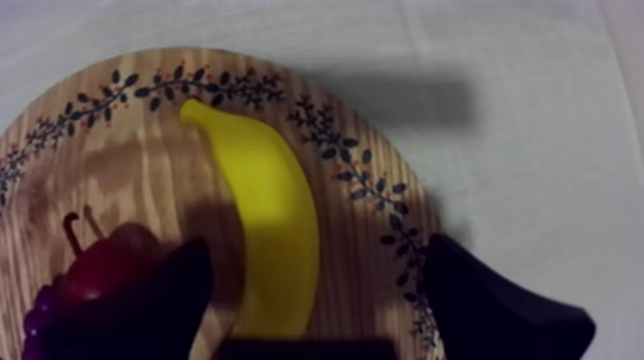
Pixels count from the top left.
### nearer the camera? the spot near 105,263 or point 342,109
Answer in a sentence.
Pretty sure it's the spot near 105,263.

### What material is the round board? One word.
Wood

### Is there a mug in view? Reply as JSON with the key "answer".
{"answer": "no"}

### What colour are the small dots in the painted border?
Orange-red

